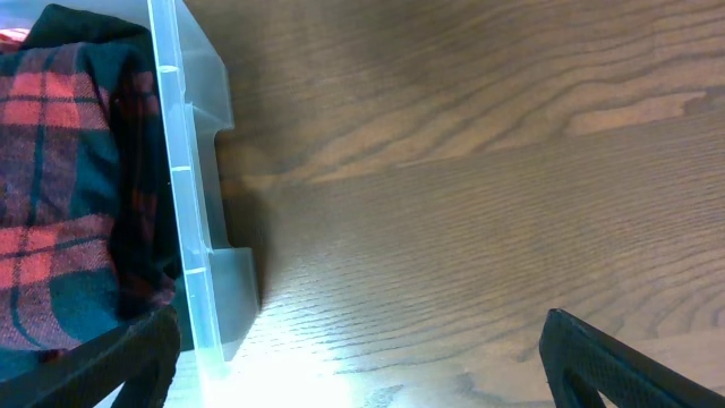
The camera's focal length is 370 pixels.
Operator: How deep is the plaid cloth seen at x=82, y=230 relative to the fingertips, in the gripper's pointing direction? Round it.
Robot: Roughly 6 cm.
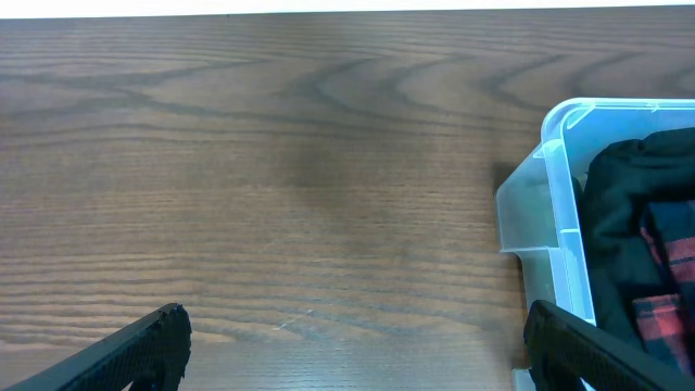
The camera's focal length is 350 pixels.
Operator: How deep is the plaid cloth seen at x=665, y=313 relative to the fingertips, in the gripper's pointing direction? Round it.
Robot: Roughly 9 cm.
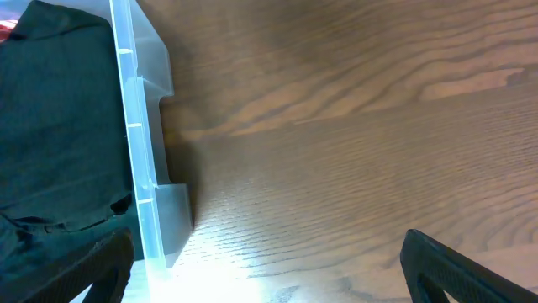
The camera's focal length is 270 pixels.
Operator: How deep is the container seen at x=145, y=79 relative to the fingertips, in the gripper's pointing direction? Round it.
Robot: Roughly 13 cm.
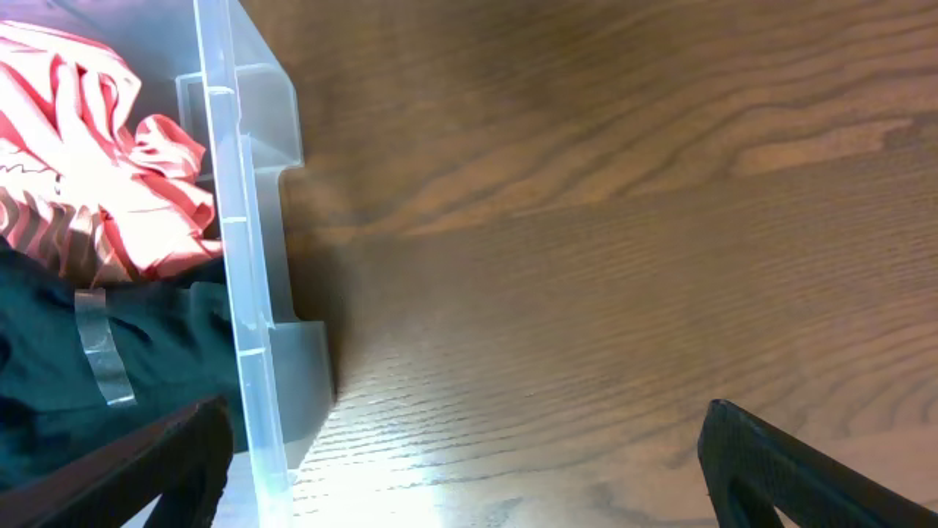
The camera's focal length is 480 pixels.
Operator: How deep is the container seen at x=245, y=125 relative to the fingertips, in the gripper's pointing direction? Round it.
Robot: Roughly 13 cm.
